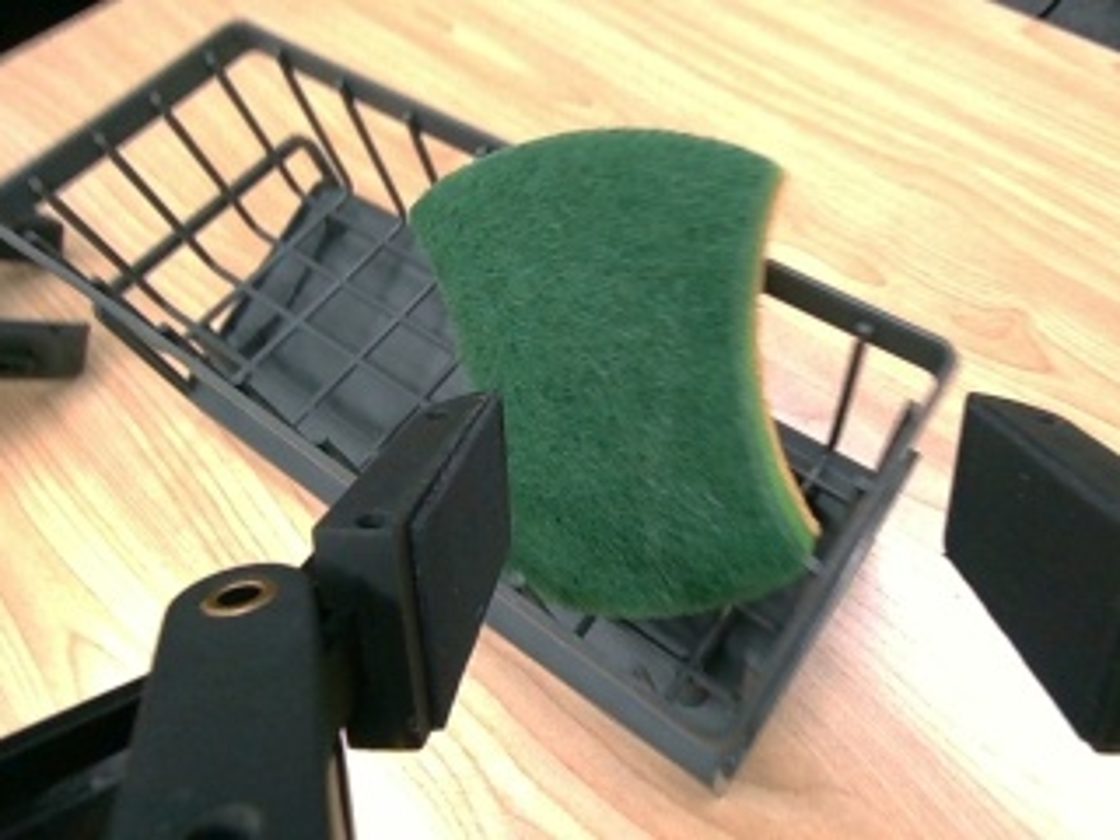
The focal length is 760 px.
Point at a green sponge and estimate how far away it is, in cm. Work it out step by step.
Location: (593, 236)
Endpoints: (588, 134), (640, 615)
Apparent size = √((640 − 588)² + (615 − 134)²) = 484 px
True size ≈ 9.8 cm
Distance = focal length × true size ÷ apparent size = 760 × 9.8 ÷ 484 = 15.4 cm
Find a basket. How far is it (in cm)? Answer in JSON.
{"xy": [257, 166], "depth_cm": 25.9}
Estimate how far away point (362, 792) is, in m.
0.214
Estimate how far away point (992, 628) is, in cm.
22.5
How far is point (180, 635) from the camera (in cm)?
6.2
